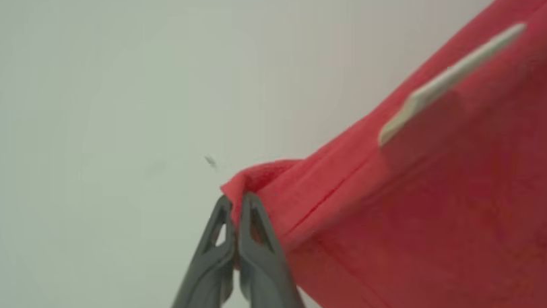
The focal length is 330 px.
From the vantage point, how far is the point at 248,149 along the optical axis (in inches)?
9.54

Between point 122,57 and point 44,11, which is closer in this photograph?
point 122,57

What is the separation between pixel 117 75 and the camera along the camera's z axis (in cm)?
22.1

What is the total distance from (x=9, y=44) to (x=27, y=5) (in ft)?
0.130

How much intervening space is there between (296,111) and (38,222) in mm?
203

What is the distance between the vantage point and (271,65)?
24.2cm

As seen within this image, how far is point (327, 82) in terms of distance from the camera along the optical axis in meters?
0.253

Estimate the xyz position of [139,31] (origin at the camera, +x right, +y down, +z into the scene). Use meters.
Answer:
(-0.097, -0.089, 0.239)

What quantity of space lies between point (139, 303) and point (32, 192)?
0.371 feet

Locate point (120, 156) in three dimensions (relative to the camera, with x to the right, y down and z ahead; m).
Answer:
(-0.107, 0.001, 0.221)

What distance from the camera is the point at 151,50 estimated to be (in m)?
0.226

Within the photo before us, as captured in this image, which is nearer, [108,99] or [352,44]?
[108,99]

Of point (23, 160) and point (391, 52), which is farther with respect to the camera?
point (391, 52)

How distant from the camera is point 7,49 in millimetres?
279

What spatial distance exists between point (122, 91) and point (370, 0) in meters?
0.188

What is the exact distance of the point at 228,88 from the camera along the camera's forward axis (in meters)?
0.236

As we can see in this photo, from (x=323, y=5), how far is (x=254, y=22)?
0.167 ft

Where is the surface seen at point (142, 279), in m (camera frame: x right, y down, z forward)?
(-0.098, 0.095, 0.229)

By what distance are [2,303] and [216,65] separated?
236 mm

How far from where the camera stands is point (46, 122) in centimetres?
21.1

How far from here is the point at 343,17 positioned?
0.828 ft
